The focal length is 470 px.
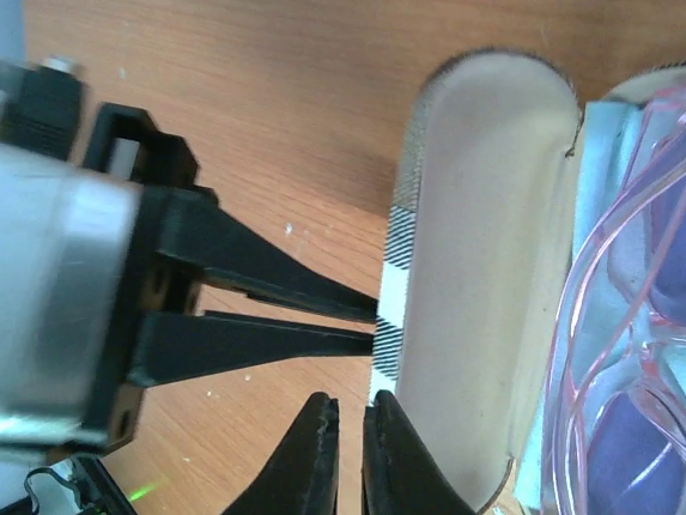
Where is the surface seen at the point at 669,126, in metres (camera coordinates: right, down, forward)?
(0.083, -0.033, 0.116)

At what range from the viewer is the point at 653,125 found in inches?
4.72

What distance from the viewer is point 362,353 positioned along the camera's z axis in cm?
14.9

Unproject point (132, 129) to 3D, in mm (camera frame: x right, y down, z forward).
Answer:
(-65, -39, 142)

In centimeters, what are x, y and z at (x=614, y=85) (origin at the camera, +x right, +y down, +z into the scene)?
(8.4, -5.3, 14.2)

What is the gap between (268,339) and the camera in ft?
0.45

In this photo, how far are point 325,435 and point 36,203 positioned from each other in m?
0.06

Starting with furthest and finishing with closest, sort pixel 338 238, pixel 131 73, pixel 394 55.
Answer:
pixel 131 73, pixel 338 238, pixel 394 55

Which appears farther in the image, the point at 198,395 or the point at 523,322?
the point at 198,395

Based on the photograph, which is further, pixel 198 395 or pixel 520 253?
pixel 198 395

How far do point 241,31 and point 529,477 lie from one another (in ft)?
0.82

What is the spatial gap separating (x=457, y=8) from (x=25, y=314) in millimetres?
170

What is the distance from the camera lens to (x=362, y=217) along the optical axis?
0.22m

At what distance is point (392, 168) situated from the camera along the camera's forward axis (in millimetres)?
203

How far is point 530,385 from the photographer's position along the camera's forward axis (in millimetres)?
161

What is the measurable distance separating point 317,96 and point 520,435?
0.554 ft

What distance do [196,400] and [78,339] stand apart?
0.31 m

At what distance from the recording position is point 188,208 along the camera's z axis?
0.432ft

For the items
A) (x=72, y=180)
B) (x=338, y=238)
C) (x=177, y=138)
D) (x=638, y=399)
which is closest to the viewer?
(x=72, y=180)

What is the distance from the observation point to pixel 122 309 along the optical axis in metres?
0.12

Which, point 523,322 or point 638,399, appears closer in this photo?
point 638,399

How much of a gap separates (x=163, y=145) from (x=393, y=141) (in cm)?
9.4

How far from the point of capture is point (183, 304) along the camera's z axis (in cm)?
16.9
